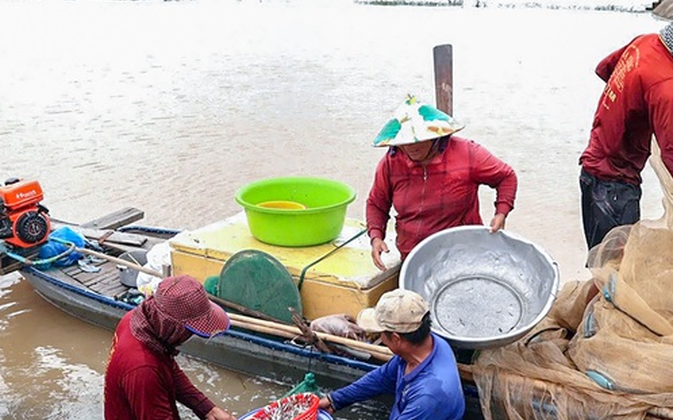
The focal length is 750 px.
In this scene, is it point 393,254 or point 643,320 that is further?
point 393,254

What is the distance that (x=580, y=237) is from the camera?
759 cm

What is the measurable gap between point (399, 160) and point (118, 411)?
203 cm

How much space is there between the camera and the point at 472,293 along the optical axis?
4.40 m

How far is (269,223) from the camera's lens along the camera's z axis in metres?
4.86

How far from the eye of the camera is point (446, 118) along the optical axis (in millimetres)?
4212

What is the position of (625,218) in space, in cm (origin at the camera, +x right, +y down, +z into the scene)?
(175, 5, 448)

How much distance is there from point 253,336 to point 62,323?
7.02 feet

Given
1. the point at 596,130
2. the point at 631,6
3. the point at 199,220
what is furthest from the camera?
the point at 631,6

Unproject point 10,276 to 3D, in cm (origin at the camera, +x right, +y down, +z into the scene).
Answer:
(-304, 62, 719)

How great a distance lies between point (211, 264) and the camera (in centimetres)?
508

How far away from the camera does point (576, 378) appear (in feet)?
12.3

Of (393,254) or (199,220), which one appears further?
(199,220)

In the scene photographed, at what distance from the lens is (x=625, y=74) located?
4099mm

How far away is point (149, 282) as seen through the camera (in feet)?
17.9

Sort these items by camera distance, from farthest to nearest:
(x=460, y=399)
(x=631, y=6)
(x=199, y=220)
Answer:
(x=631, y=6) → (x=199, y=220) → (x=460, y=399)

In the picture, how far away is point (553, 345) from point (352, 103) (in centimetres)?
1110

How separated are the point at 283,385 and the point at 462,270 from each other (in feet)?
4.82

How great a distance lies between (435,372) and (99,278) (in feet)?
11.5

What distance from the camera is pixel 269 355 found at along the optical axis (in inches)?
191

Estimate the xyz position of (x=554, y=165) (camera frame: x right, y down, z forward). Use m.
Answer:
(3.01, -0.61, 10.26)

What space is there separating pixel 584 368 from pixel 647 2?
125 ft

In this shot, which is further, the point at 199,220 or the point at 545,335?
the point at 199,220
